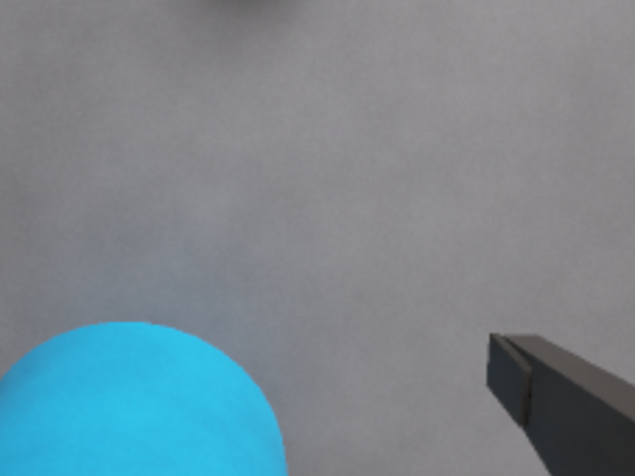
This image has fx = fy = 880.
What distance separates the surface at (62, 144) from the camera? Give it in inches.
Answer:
Roughly 7.7 inches
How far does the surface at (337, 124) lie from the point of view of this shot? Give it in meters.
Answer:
Roughly 0.202 meters
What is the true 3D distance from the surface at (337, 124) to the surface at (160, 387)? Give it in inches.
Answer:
Roughly 2.8 inches
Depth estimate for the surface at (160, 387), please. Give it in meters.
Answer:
Roughly 0.173 meters
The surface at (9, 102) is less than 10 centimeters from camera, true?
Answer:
No
